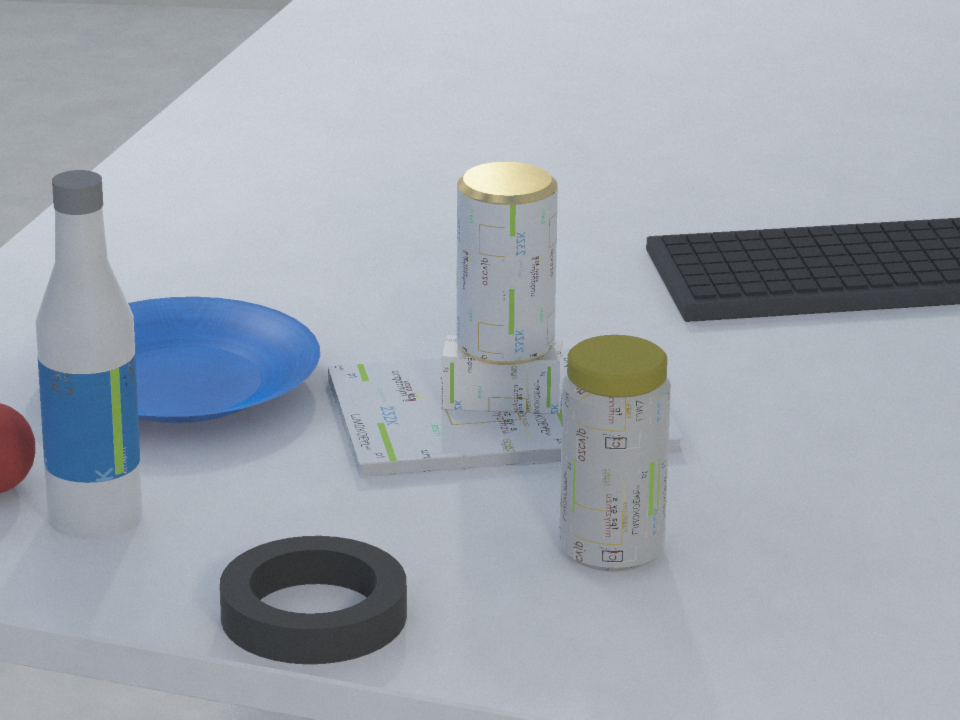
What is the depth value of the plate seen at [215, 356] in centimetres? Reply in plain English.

The camera is 213 cm from the plate seen at [215, 356].

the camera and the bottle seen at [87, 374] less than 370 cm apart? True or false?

True

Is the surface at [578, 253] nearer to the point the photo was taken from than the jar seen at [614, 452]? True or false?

False

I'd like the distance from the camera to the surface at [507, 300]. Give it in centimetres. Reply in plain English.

Roughly 199 cm.

